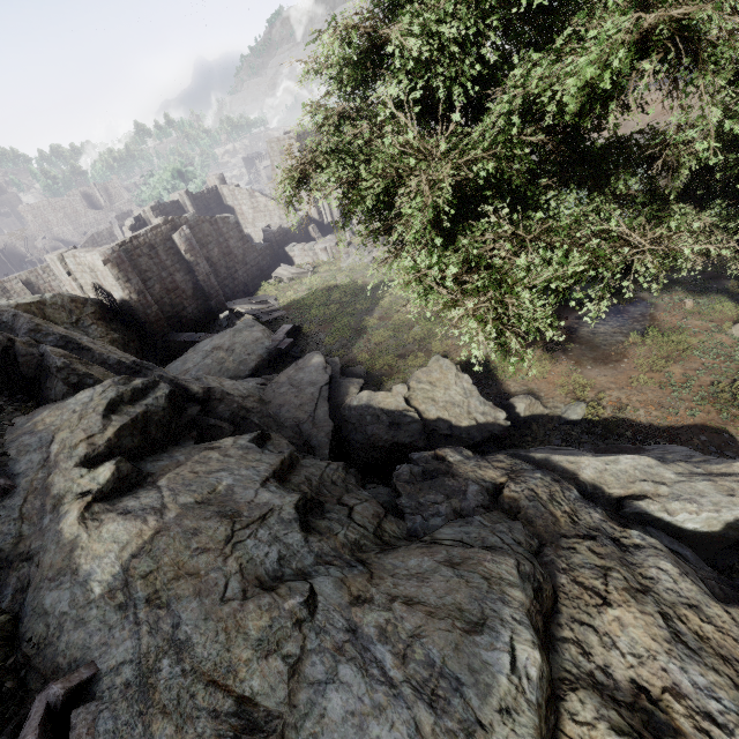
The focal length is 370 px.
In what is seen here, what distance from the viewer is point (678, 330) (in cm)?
1259

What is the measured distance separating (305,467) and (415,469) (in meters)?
2.20

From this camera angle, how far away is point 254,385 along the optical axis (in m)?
15.5

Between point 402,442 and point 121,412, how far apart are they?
23.3ft

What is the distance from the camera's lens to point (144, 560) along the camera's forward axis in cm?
462

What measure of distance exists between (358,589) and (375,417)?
7.77m

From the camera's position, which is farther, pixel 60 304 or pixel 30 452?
pixel 60 304

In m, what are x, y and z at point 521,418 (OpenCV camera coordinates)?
(4.83, 1.56, 11.77)

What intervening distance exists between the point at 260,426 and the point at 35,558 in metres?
5.66

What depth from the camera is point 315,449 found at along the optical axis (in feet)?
35.9

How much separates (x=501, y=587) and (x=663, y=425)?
9.43m

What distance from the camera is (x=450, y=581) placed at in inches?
159

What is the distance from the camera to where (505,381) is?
44.9ft

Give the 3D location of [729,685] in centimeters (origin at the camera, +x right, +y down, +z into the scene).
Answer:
(360, 316, 370)

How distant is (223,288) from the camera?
2894 cm

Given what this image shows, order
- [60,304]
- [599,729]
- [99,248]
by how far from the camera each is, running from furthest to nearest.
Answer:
[99,248] → [60,304] → [599,729]

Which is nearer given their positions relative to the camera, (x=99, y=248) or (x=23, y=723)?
(x=23, y=723)

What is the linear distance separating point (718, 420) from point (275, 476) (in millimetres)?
11680

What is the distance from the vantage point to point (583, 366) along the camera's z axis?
13125 millimetres

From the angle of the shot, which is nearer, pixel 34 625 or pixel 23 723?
pixel 23 723

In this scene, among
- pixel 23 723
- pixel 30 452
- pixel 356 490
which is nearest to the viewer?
pixel 23 723

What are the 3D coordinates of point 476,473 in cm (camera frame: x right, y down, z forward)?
(200, 196, 693)

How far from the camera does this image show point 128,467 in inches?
257
